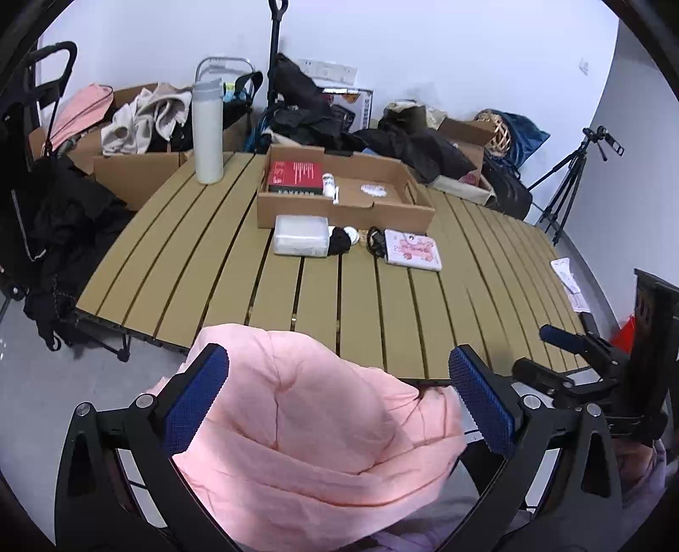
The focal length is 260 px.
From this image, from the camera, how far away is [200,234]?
395 mm

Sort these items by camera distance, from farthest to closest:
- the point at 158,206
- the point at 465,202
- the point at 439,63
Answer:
the point at 439,63, the point at 465,202, the point at 158,206

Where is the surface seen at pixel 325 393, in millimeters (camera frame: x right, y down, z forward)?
(-9, 97, 193)

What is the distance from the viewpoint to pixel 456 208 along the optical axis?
63.5cm

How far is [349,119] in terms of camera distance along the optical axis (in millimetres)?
942

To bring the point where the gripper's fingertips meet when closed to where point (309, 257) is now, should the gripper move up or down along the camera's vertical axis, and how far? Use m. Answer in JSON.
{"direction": "up", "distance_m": 0.057}

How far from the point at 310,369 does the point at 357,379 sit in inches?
1.63

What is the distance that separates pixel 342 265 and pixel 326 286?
5.2 centimetres

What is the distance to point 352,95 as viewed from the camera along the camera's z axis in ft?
2.854

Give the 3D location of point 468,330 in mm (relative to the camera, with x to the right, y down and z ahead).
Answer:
(208, 94, 369)

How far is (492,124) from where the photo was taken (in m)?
0.714

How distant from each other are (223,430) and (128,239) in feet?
1.249

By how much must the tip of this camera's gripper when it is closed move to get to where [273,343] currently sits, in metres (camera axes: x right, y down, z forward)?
(-0.054, 0.027, 0.082)

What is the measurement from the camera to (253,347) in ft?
0.683

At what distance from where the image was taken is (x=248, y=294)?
0.338 meters

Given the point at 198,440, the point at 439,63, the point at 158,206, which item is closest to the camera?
the point at 198,440

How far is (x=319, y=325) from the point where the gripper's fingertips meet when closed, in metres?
0.205

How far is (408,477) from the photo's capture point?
171mm

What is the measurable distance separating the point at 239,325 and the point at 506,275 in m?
0.532

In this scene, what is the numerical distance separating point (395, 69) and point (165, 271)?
111.3cm

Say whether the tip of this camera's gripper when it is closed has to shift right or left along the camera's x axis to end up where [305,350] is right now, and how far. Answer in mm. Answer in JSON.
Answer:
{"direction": "left", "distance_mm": 26}

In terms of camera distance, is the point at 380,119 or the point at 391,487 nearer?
the point at 391,487

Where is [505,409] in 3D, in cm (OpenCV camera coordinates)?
(5.2, 4.3, 6.0)

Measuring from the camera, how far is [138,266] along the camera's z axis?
1.060 feet

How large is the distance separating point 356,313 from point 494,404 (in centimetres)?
28.8

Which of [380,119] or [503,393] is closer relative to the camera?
[503,393]
